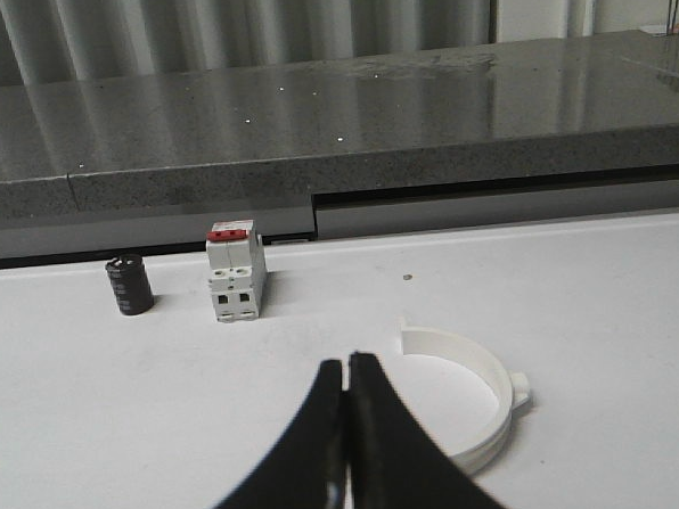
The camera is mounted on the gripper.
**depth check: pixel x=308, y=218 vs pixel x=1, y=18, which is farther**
Pixel x=1, y=18

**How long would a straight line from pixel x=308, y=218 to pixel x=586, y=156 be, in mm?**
278 mm

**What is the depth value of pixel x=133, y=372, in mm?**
424 mm

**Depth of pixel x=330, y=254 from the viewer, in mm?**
561 mm

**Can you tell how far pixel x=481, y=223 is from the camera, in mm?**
587 mm

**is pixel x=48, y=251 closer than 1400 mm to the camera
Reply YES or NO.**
YES

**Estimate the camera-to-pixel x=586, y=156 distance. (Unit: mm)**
537 mm

